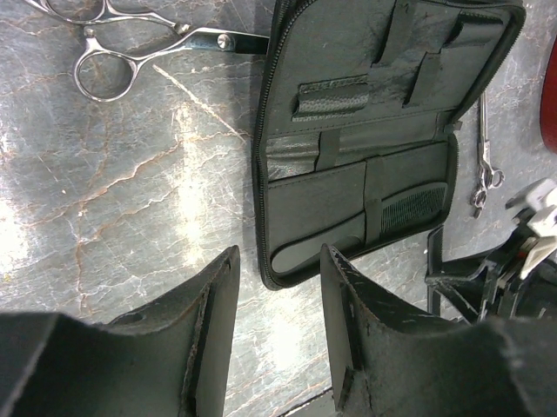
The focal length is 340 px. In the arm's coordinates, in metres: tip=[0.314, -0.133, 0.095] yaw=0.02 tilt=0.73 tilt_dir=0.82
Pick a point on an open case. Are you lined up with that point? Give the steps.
Open case: pixel (365, 35)
Going straight down, the gripper lands at: (208, 195)
Error right in the picture ≈ 0.091 m
Error up in the picture ≈ 0.093 m
Picture right, in the arm's axes = (cos(yaw), sin(yaw)) = (cos(0.02), sin(0.02)) = (1.000, 0.020)
Picture up, in the arm's axes = (-sin(yaw), cos(yaw)) = (-0.020, 1.000)
Move = error right × picture right + error up × picture up = 0.091 × (1.000, 0.020) + 0.093 × (-0.020, 1.000) = (0.089, 0.095) m
New position = tip + move = (0.314, -0.133) + (0.089, 0.095) = (0.403, -0.038) m
Distance to move = √(0.089² + 0.095²) = 0.130 m
Lined up (within 0.02 m)? 0.130 ≥ 0.02, so no
